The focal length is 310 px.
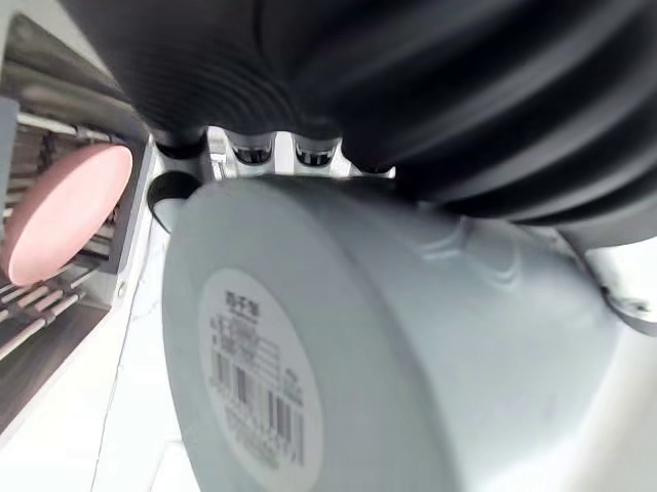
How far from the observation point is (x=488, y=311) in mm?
56

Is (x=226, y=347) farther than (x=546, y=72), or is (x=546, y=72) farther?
(x=226, y=347)

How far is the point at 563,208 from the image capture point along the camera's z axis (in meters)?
0.061

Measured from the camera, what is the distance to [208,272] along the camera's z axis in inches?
3.06

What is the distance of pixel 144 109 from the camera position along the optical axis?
7.8cm

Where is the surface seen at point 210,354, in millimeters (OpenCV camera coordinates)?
(-35, 27, 84)

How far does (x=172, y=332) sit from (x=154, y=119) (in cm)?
6.3

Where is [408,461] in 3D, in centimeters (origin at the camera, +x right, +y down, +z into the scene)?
(1.1, 3.2, 4.8)

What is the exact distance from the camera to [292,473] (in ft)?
0.223

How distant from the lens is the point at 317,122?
64mm

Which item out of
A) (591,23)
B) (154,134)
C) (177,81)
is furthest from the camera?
(154,134)

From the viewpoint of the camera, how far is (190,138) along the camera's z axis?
9.2 cm

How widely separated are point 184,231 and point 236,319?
0.029 meters

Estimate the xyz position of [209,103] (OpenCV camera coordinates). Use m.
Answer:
(-0.029, -0.034, 0.069)

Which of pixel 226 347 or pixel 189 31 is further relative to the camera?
pixel 226 347

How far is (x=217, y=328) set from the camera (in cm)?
8.0

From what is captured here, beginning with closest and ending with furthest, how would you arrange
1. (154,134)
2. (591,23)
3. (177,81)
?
(591,23) → (177,81) → (154,134)

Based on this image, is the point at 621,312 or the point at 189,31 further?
the point at 621,312

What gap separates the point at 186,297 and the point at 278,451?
0.157 feet

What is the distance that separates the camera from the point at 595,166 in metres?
0.053

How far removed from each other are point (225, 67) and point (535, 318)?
0.076 metres
